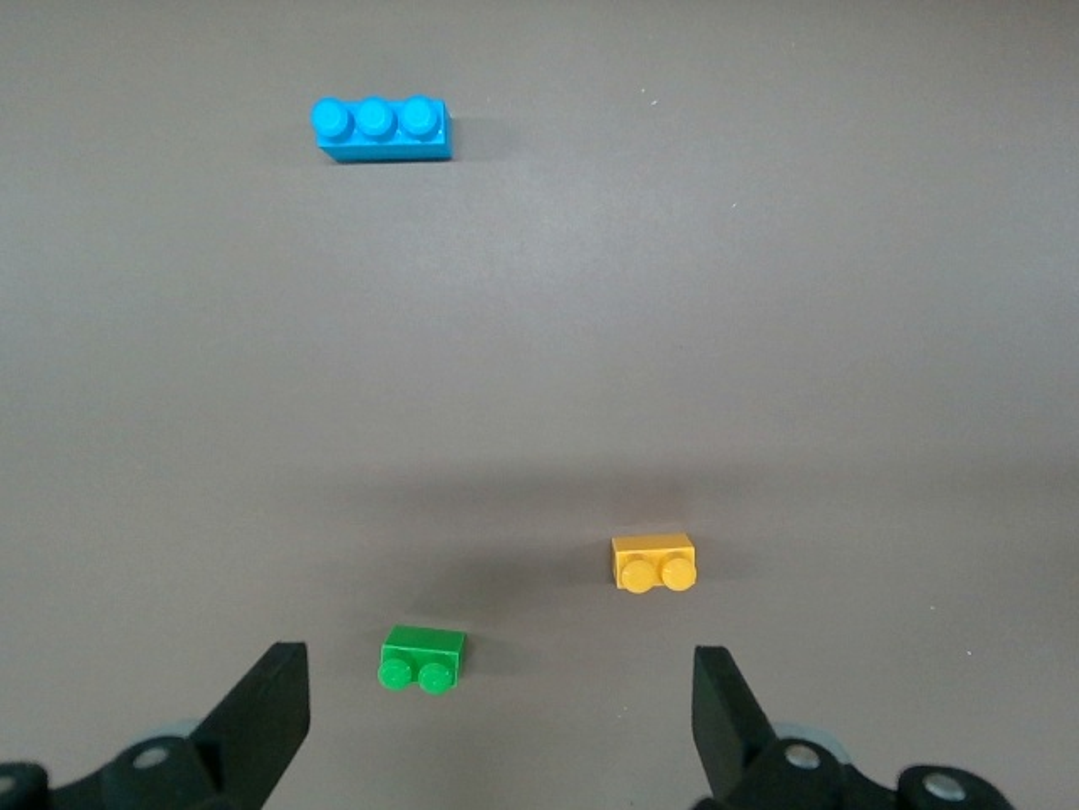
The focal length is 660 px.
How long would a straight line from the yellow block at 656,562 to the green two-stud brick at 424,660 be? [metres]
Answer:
0.203 m
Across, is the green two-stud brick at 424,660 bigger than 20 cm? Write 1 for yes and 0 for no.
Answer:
0
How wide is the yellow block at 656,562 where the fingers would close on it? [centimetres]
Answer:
4.2 cm
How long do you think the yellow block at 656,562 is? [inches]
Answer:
2.5 in
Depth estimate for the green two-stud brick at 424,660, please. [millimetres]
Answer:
524 mm
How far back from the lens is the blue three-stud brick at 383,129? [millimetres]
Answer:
468 mm
